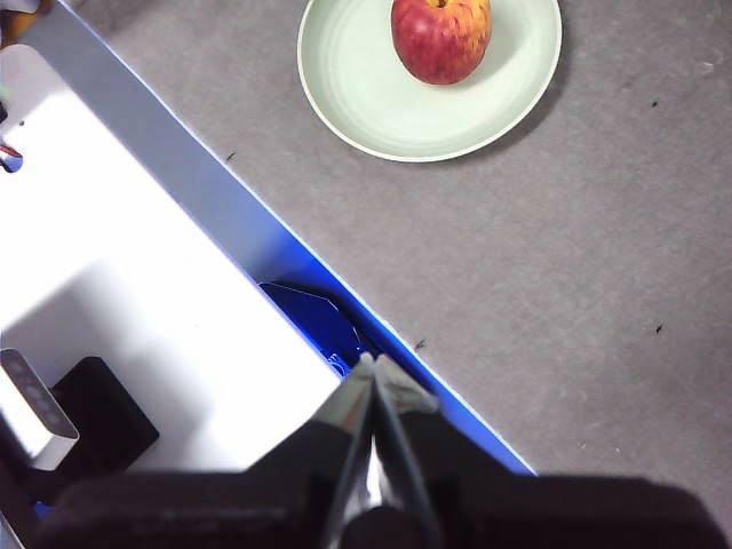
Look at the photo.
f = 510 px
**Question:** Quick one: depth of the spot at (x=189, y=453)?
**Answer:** Somewhere near 38.7 centimetres.

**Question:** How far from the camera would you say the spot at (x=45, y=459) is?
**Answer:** 33.3 centimetres or so.

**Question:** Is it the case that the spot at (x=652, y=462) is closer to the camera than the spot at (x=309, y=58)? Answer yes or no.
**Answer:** Yes.

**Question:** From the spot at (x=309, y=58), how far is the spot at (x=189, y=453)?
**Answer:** My estimate is 32.5 centimetres.

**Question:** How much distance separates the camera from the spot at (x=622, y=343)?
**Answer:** About 35.8 centimetres.

